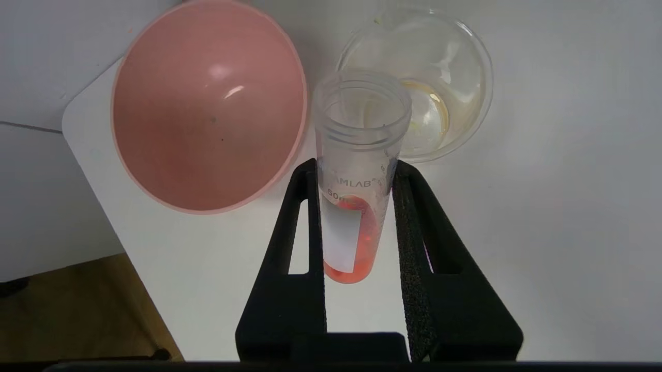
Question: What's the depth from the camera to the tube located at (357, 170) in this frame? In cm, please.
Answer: Approximately 10.6 cm.

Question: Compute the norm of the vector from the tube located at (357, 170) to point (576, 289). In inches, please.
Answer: Approximately 9.6 in.

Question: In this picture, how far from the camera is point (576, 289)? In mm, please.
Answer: Approximately 249 mm.

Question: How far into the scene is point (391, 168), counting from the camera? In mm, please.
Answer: Approximately 111 mm.

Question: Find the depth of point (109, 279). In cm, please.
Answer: Approximately 123.7 cm.

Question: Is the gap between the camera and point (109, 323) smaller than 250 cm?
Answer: Yes.

